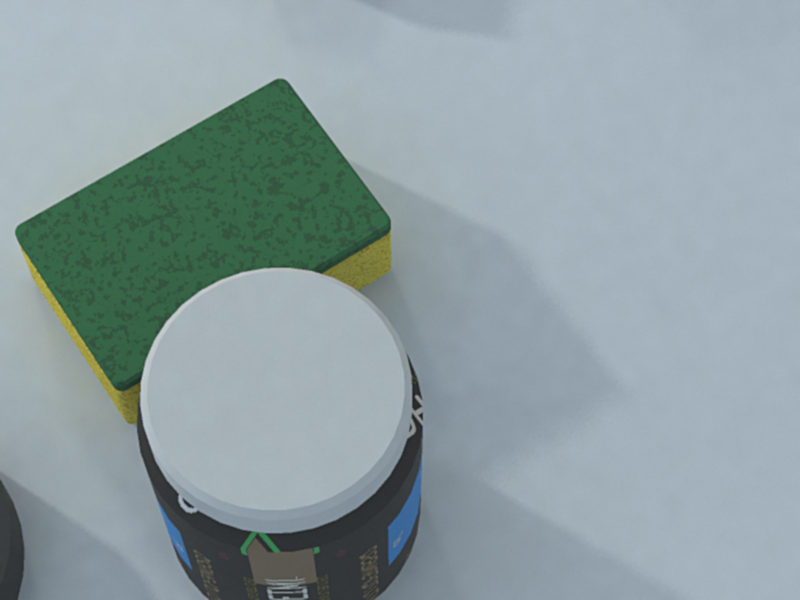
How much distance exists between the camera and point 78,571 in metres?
0.603

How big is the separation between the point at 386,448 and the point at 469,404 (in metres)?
0.120

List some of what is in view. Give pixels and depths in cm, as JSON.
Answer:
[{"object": "jar", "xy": [283, 439], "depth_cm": 51.1}]

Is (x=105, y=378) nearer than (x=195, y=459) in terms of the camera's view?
No

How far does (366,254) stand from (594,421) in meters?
0.091

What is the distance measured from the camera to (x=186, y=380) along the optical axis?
1.699 feet

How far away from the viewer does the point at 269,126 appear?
0.629m

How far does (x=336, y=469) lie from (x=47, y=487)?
5.69 inches

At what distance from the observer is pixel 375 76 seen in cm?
67.8

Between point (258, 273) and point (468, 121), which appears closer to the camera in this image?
point (258, 273)

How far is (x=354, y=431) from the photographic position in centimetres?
51.2

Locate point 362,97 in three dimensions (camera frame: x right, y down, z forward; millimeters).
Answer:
(-13, -71, 675)

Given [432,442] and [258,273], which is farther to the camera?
[432,442]

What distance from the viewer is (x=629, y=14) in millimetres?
689

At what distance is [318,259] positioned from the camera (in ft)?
1.999

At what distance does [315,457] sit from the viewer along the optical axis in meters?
0.509

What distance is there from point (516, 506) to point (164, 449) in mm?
145

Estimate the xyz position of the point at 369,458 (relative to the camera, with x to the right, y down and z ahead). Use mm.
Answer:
(-8, 42, 508)
